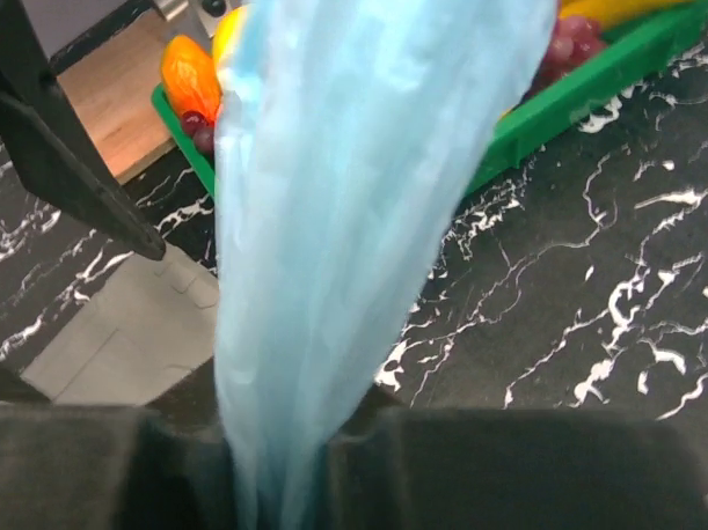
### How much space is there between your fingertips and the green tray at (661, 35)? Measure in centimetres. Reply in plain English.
Right now, the green tray at (661, 35) is 32.2 centimetres from the gripper tips.

